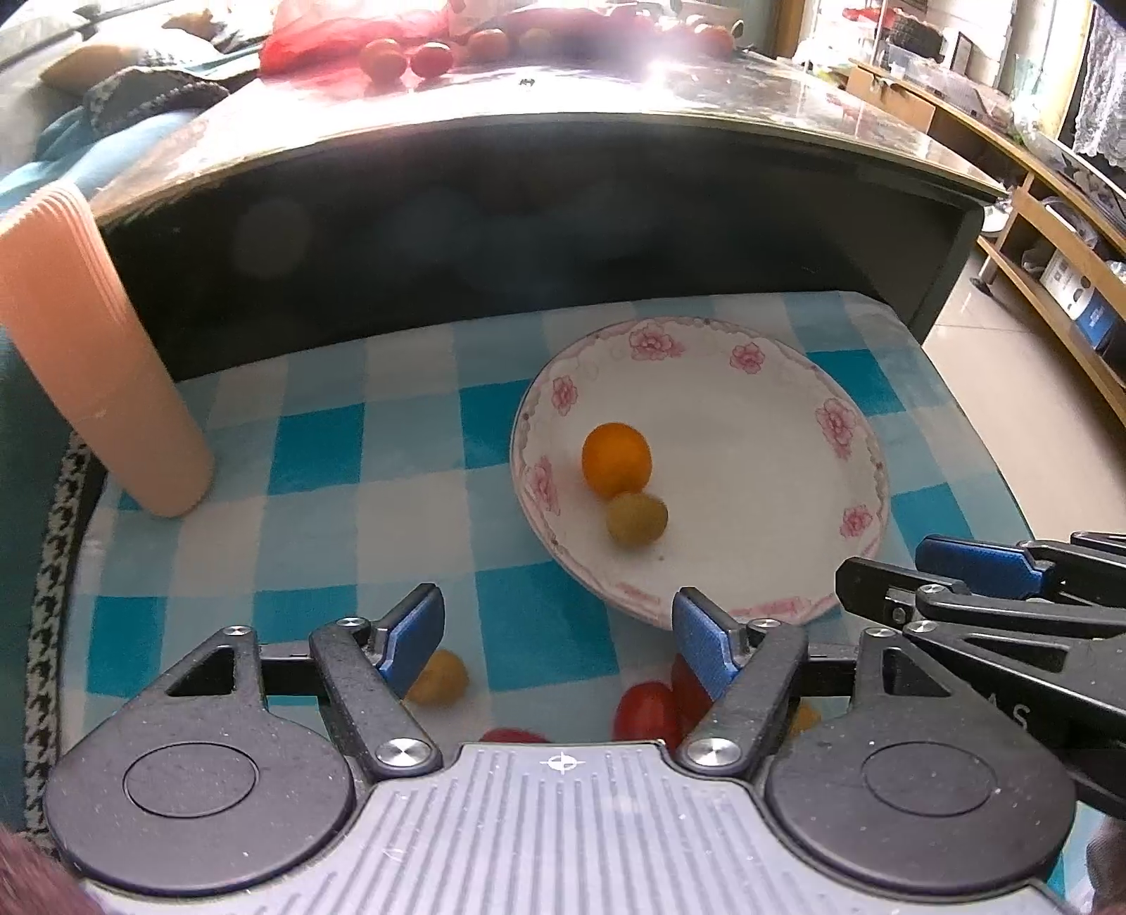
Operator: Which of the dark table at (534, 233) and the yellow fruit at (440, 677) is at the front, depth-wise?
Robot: The yellow fruit.
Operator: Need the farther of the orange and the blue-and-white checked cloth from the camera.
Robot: The blue-and-white checked cloth.
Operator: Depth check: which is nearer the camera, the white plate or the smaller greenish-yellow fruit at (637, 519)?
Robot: The smaller greenish-yellow fruit.
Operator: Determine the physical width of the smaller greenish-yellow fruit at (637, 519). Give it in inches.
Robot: 1.1 inches.
